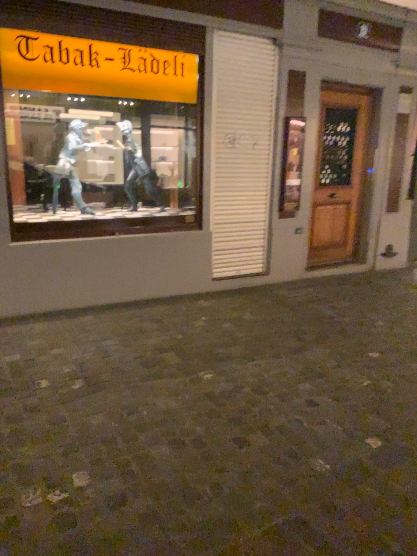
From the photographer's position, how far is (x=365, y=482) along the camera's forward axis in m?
2.16

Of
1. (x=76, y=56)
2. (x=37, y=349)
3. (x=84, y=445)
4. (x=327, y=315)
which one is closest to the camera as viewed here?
(x=84, y=445)

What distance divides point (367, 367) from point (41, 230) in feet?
9.63

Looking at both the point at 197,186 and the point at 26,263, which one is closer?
the point at 26,263

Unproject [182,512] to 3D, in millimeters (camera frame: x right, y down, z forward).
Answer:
(-106, 1015, 1949)

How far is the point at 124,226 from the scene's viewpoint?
448 cm

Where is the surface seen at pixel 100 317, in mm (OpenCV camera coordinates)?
(-950, 399, 4078)

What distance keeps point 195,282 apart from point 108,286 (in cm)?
94

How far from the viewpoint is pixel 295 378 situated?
316 cm

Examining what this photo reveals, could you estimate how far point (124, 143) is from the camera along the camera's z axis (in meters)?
4.59

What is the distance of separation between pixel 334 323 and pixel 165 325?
60.5 inches

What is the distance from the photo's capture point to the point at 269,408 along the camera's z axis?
2.77 metres

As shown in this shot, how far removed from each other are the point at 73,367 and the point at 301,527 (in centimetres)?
186

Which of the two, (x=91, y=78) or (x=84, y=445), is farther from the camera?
(x=91, y=78)

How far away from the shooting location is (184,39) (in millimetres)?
4344

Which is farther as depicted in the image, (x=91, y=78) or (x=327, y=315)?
(x=327, y=315)

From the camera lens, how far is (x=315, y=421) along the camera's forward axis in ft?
8.71

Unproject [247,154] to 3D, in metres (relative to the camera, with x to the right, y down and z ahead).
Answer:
(0.43, -1.27, 5.00)

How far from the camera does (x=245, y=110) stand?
4863 mm

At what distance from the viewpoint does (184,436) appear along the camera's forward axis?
2.45 meters

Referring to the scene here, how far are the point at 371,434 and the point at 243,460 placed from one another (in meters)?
0.77

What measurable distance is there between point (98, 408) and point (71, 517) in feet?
2.62

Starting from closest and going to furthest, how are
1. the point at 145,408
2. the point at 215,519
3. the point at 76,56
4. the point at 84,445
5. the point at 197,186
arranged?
the point at 215,519, the point at 84,445, the point at 145,408, the point at 76,56, the point at 197,186
